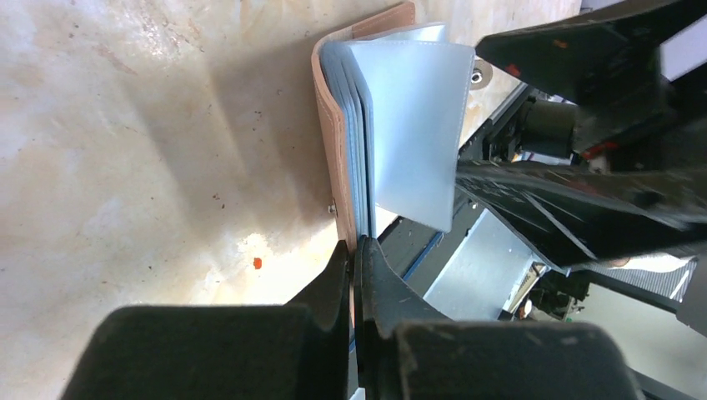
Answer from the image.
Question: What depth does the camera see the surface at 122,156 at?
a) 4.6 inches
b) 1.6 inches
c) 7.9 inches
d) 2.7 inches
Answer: a

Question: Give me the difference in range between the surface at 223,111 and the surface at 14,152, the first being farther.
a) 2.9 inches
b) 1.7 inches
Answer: b

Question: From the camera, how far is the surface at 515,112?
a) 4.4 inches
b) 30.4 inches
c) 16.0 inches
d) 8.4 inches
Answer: c

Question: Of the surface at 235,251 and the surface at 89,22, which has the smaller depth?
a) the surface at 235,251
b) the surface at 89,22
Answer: b

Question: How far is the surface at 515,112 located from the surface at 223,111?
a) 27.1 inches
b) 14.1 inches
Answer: b

